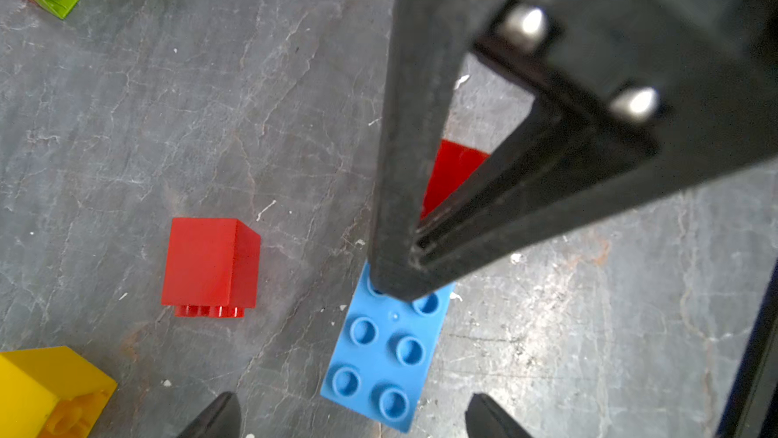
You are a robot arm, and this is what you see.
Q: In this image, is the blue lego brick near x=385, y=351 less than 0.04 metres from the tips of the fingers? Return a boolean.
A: True
